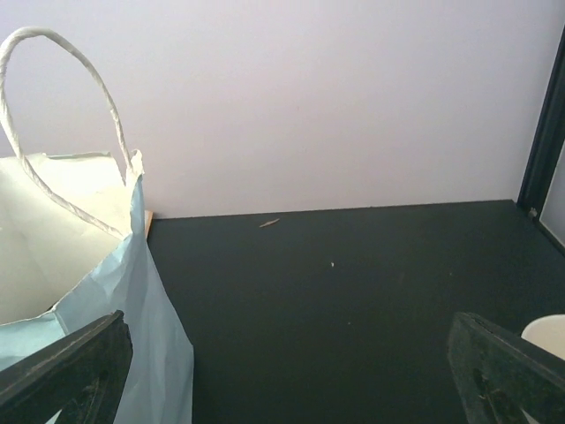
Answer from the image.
range to the bag at (89, 292): 13.7 centimetres.
more distant of the spot at (119, 213) / the spot at (312, 172): The spot at (312, 172).
depth reading for the spot at (506, 197): 61.8 centimetres.
measured depth of the spot at (331, 385): 35.5 centimetres.
range to the spot at (267, 230): 61.1 centimetres.
